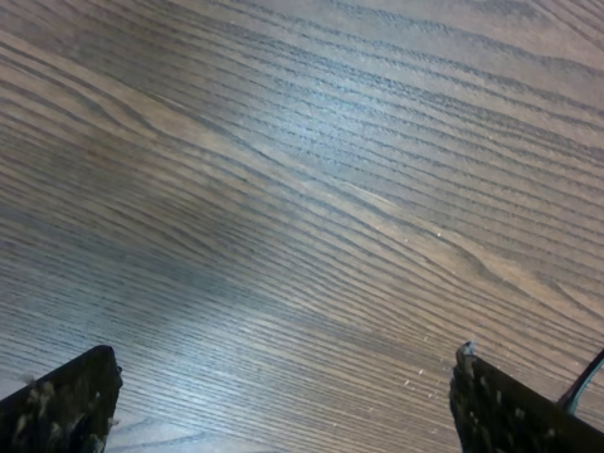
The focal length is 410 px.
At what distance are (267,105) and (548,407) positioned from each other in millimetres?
163

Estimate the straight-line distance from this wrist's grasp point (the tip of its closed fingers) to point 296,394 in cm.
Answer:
15.6

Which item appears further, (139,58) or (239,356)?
(239,356)

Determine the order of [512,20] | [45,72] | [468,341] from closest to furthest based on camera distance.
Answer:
[45,72], [512,20], [468,341]

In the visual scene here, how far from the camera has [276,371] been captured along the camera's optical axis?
23.1 centimetres

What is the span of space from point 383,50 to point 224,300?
148 mm

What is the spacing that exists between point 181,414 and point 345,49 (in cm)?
21.2

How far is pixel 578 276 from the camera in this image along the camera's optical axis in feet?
0.837

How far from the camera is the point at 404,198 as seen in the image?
0.720 feet

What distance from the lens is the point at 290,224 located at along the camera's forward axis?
21.1 cm

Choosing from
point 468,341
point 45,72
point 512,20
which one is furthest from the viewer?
point 468,341

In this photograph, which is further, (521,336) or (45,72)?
(521,336)

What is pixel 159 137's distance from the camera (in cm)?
18.8

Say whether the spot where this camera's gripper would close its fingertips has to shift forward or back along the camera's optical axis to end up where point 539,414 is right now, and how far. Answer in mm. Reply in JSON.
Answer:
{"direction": "back", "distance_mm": 29}

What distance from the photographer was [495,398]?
0.078m

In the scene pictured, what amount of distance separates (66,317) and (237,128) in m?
0.127

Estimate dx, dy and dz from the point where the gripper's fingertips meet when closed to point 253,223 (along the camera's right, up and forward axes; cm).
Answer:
(-2.1, 3.6, 11.2)

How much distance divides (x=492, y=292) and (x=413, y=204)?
0.257 feet

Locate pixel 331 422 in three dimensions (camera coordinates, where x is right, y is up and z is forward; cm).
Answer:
(1.8, -11.9, 24.8)

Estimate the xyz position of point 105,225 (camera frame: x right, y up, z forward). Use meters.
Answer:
(-0.095, 0.000, 0.193)

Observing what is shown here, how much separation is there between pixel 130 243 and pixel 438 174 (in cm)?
16.2

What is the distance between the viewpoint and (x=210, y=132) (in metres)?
0.192

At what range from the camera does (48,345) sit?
7.96 inches

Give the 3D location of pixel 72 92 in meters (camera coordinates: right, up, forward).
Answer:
(-0.101, 0.059, 0.176)

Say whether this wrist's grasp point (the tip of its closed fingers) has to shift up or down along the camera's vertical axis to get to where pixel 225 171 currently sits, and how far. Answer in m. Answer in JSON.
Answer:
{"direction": "up", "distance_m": 0.061}

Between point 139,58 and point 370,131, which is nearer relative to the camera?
point 139,58

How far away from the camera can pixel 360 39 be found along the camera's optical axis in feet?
0.639
